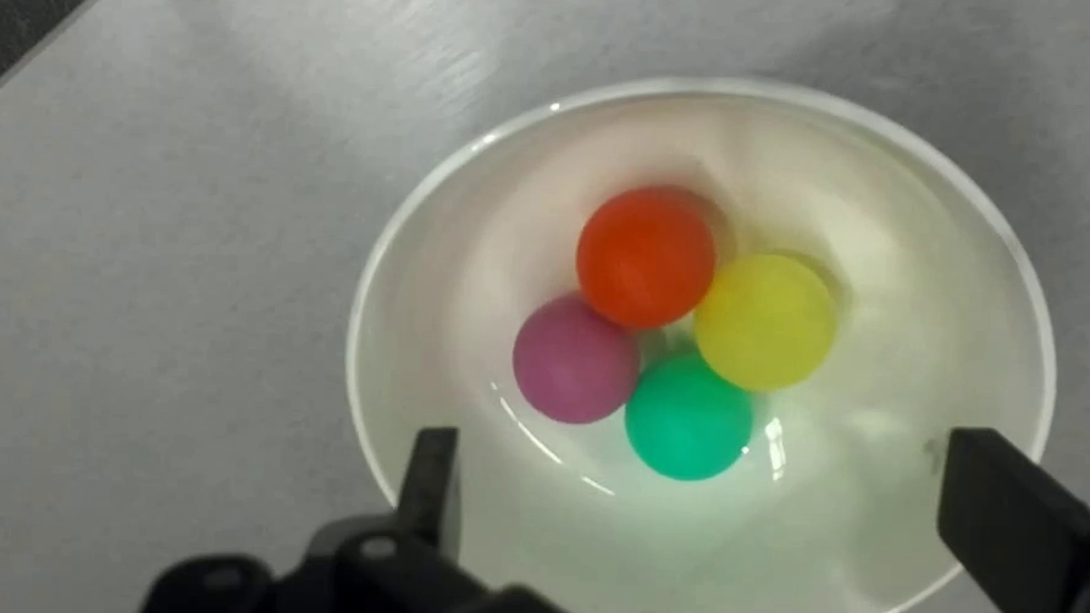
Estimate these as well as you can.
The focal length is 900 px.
Looking at the picture, what's the actual width of the yellow ball? Round it. Use a full sentence.
The yellow ball measures 0.04 meters across.
What's the camera depth reading for the bowl? Round it. Use a full sentence.
From the lens, the bowl is about 0.28 meters away.
depth from camera for the yellow ball
Round it. Use a full sentence.
Along the camera's viewing axis, the yellow ball is 0.26 meters out.
